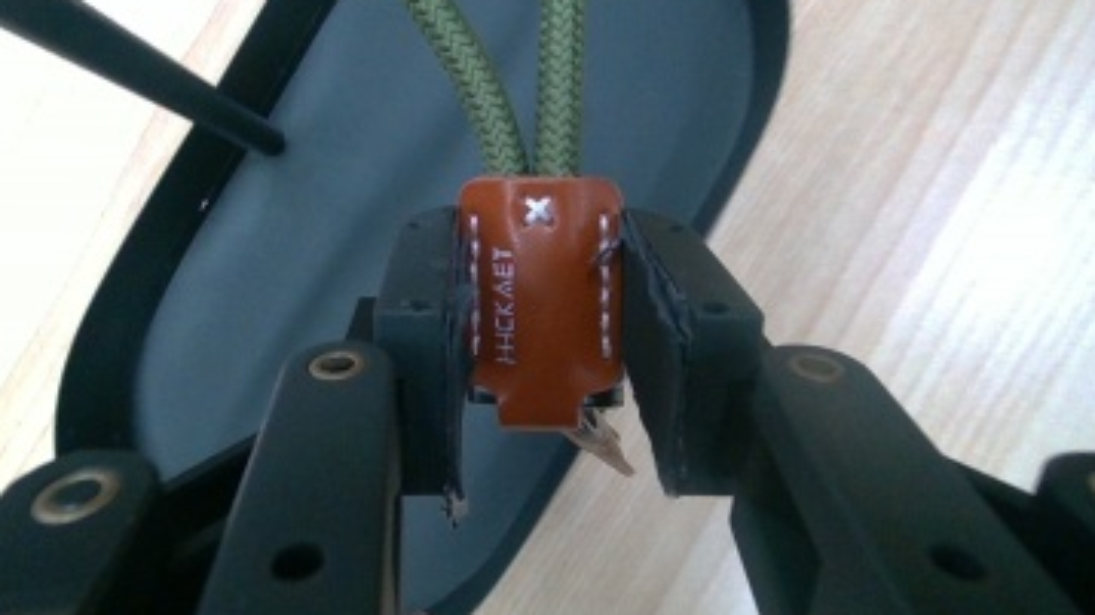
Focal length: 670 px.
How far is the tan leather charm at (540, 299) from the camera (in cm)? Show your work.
Actual size ≈ 3.8 cm
Endpoints: (539, 177), (543, 425)
Apparent size = √((543 − 539)² + (425 − 177)²) = 248 px
Distance from the camera = focal length × actual size ÷ apparent size = 670 × 3.8 ÷ 248 = 10.3 cm
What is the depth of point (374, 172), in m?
0.234
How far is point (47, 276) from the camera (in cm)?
23.9
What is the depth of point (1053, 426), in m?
0.218
